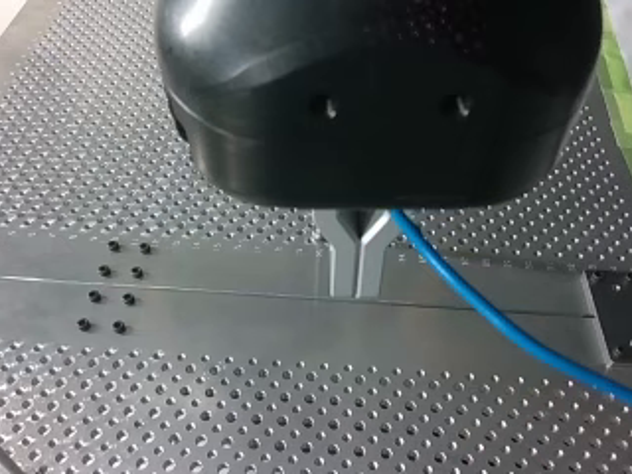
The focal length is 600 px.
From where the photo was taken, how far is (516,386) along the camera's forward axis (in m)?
0.49

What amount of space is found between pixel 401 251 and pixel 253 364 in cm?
18.5

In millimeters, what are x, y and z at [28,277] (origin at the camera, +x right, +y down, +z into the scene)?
(-264, 37, 549)

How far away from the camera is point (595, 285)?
55.4 centimetres

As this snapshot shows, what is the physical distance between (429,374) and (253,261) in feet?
0.63

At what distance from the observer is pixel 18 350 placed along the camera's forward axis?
1.633 feet

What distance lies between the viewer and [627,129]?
717 mm

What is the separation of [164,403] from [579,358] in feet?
1.13

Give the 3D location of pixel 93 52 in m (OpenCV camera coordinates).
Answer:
(-0.292, -0.243, 0.798)

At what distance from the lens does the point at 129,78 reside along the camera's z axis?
76.4 cm

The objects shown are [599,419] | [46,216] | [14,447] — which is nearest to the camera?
[14,447]

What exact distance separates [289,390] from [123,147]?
1.163ft

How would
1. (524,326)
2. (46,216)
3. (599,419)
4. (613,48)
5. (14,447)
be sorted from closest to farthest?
(14,447) < (599,419) < (524,326) < (46,216) < (613,48)

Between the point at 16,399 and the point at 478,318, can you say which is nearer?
the point at 16,399

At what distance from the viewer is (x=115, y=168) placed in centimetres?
65.1

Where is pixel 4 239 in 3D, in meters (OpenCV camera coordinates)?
(-0.300, 0.003, 0.579)

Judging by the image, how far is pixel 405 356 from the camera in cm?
50.4

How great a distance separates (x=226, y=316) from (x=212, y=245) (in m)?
0.09

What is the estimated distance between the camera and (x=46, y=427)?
1.496 ft

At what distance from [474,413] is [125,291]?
0.32m

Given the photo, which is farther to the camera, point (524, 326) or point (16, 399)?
point (524, 326)

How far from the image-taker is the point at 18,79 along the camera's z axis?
753mm

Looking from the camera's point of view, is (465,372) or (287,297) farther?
(287,297)
